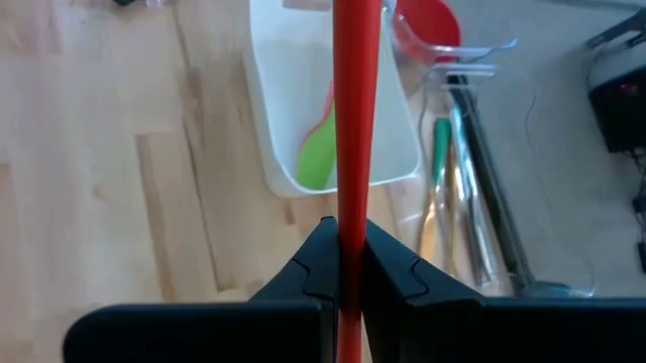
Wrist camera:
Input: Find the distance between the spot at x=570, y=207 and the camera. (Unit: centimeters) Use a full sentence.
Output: Measured from the camera, the spot at x=570, y=207 is 190.2 centimeters away.
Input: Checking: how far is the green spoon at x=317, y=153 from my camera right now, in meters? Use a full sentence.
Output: The distance between the lens and the green spoon at x=317, y=153 is 0.332 meters.
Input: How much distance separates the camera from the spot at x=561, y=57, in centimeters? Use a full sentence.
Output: The range from the camera to the spot at x=561, y=57 is 220.9 centimeters.
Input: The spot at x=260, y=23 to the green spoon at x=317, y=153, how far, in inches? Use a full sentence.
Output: The real-world distance between the spot at x=260, y=23 and the green spoon at x=317, y=153 is approximately 5.6 inches.
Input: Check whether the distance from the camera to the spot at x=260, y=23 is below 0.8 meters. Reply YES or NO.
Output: YES
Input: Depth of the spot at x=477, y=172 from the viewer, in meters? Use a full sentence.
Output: Seen from the camera, the spot at x=477, y=172 lies at a depth of 0.449 meters.
